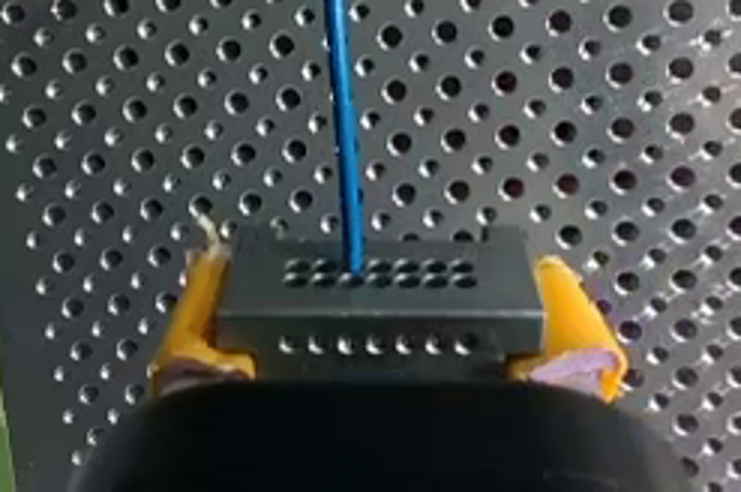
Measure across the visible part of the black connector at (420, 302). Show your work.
True size ~ 4.0 cm
Edges: (223, 299), (541, 304)
Size in the image = sqrt((541 - 223)**2 + (304 - 299)**2) = 318 px
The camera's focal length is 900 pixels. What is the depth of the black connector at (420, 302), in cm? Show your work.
Depth = focal length * true size / size in the image = 900 * 4.0 / 318 = 11.3 cm
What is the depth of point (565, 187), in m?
0.337
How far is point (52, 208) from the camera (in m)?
0.361
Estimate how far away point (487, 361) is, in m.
0.112
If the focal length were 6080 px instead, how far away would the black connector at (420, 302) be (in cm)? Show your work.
Depth = focal length * true size / size in the image = 6080 * 4.0 / 318 = 76.5 cm
